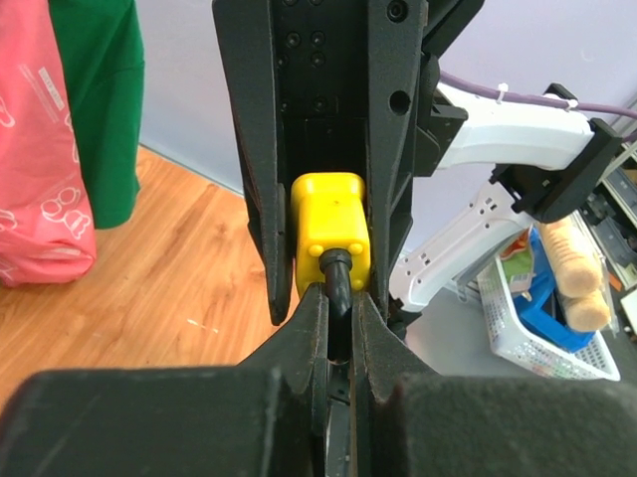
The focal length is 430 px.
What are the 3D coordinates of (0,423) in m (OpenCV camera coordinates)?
(-0.024, 0.014, 0.033)

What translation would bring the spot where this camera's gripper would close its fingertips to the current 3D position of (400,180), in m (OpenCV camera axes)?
(0.027, -0.045, 0.034)

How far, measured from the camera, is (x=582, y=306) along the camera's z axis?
2.543ft

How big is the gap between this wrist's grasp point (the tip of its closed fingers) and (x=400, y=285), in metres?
0.433

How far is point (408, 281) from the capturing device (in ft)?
1.842

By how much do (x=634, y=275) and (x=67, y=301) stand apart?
4378 millimetres

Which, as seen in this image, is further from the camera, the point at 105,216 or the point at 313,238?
the point at 105,216

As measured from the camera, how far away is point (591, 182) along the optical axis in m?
0.429

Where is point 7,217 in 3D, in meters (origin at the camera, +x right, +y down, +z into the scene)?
(-0.257, -0.018, 0.368)

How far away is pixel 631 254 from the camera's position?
12.462 ft

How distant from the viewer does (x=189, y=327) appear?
570 mm

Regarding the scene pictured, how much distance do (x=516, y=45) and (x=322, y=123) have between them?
595 millimetres

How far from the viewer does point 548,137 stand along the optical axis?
37.7cm

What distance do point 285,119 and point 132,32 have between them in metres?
0.267

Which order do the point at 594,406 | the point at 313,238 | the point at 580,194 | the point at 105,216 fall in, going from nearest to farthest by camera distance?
the point at 594,406, the point at 313,238, the point at 580,194, the point at 105,216

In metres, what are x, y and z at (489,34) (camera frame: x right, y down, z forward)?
(0.259, -0.310, 0.636)

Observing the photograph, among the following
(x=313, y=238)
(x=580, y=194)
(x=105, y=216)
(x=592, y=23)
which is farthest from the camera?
(x=592, y=23)

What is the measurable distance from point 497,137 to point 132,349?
0.456 meters

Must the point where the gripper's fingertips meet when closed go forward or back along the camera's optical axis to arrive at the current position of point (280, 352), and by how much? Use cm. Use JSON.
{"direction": "back", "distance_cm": 6.2}

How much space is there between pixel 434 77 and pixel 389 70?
138mm

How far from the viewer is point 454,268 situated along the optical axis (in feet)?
1.773

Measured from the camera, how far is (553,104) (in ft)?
1.273

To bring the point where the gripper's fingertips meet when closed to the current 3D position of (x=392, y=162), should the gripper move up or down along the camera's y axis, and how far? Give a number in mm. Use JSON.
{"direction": "up", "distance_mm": 48}

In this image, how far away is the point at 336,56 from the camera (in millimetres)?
177

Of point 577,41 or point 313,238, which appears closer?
point 313,238

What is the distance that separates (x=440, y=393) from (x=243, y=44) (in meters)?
0.156

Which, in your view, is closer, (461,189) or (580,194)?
(580,194)
